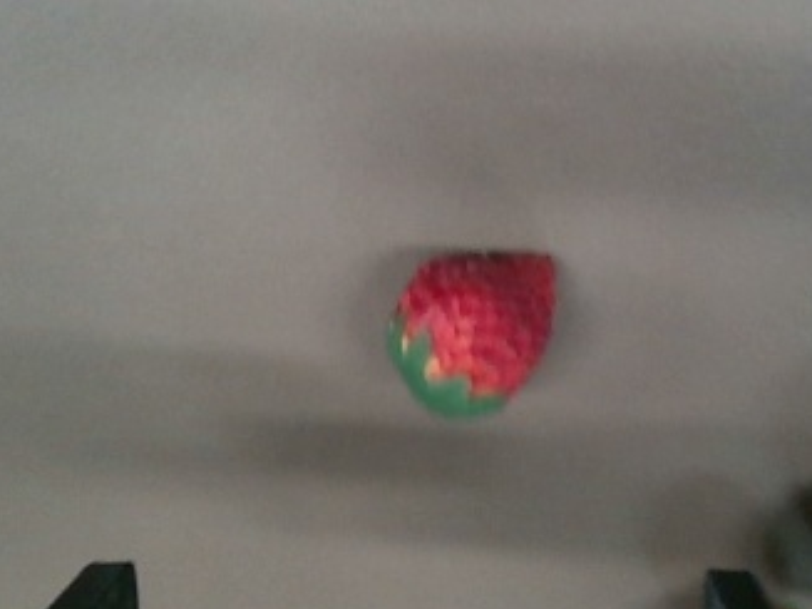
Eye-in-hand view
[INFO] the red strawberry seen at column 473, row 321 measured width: 0.03 metres
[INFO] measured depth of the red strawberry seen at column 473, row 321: 0.18 metres
